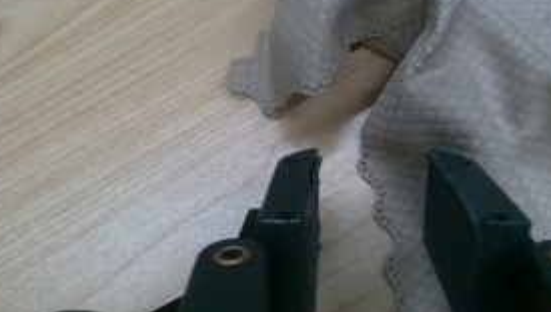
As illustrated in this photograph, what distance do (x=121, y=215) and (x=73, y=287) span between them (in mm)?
21

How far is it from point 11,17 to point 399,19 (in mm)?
130

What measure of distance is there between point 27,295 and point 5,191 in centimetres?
3.1

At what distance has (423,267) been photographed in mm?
88

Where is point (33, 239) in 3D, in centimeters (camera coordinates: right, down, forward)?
(-6.4, 2.2, 12.4)

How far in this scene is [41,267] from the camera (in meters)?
0.121

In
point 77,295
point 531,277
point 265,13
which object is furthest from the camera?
point 265,13

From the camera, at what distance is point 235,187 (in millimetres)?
120

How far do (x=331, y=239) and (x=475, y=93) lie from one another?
0.050 m

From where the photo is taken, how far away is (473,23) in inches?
3.68

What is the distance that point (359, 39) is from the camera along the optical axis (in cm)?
11.7

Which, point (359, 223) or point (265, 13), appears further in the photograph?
point (265, 13)

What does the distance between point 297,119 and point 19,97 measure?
8.7cm

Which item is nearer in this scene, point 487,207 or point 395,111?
point 487,207

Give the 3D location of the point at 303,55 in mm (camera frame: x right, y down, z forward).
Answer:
(7, -22, 96)

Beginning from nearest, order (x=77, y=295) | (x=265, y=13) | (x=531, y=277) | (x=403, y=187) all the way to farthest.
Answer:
(x=531, y=277)
(x=403, y=187)
(x=77, y=295)
(x=265, y=13)

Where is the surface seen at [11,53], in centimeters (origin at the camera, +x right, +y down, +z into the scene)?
(-8.4, -3.3, 15.1)

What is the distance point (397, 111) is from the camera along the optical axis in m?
0.095

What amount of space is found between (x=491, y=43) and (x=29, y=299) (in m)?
0.129

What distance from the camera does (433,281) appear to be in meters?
0.086

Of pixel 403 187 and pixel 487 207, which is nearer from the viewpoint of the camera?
pixel 487 207

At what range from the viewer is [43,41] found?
0.151 m

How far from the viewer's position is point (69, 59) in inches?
5.77
